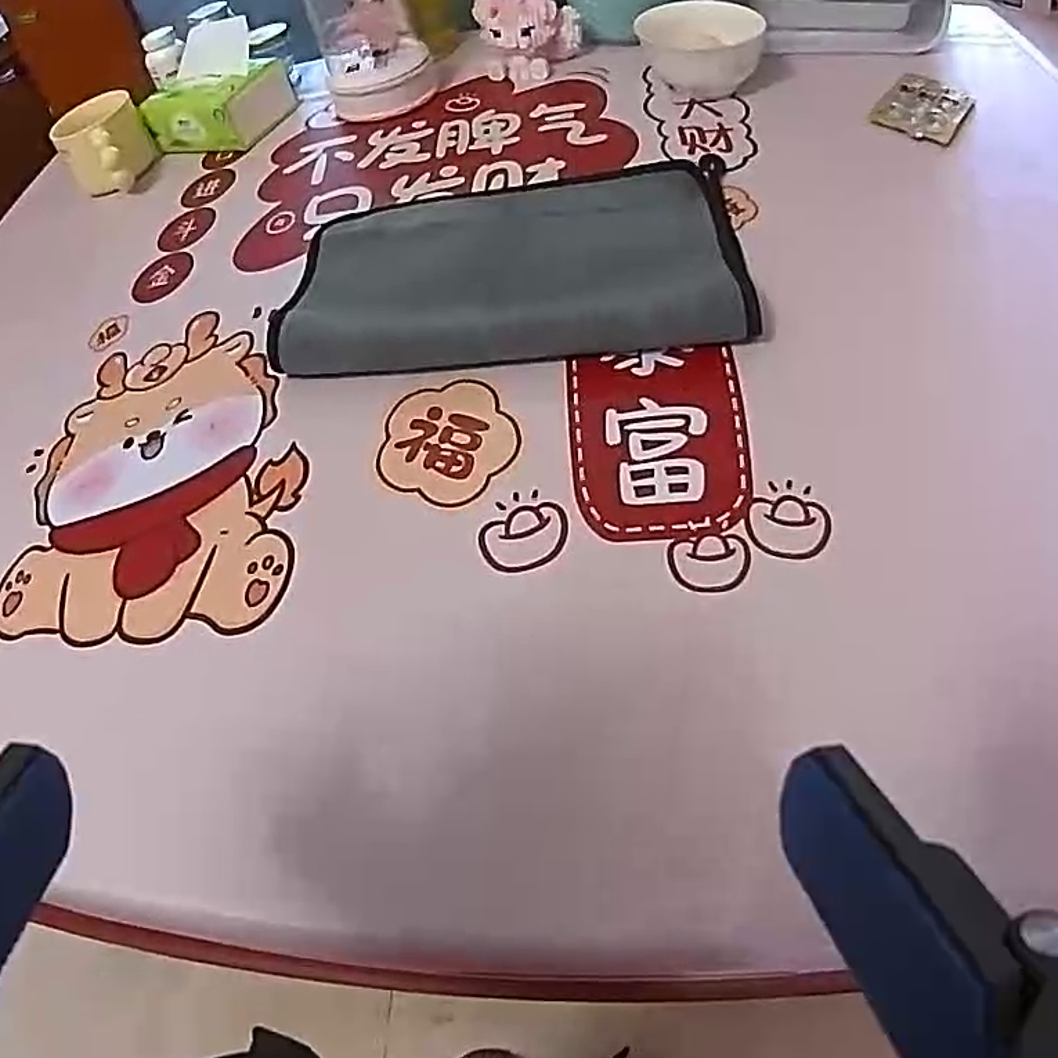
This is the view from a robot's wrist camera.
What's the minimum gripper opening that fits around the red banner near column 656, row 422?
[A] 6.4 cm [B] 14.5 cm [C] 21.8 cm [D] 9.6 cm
[D]
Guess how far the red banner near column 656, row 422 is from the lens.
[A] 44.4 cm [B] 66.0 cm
[A]
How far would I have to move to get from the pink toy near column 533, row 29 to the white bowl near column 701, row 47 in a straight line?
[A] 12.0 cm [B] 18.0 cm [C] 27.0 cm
[B]
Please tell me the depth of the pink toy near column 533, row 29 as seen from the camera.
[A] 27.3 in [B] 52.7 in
[A]
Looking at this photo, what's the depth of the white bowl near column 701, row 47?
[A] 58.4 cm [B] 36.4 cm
[A]
